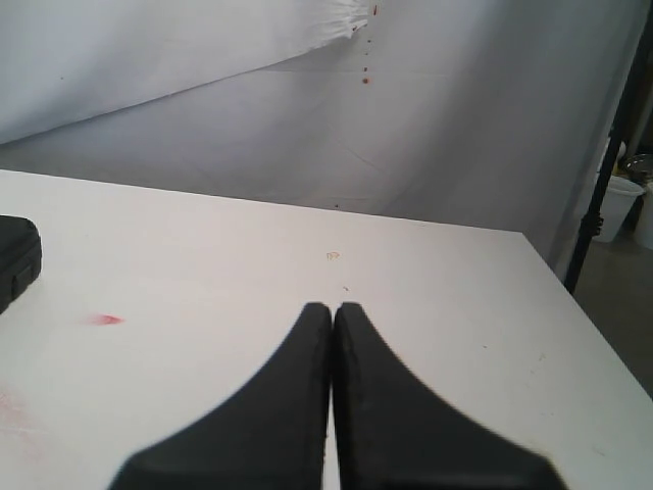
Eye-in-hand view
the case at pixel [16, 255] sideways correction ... 265 mm left
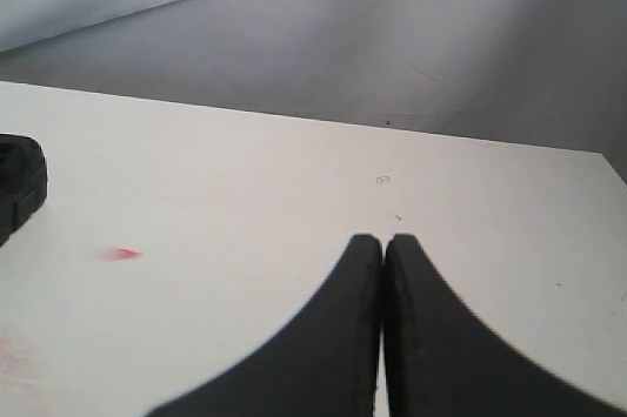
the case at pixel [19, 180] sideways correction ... 267 mm left
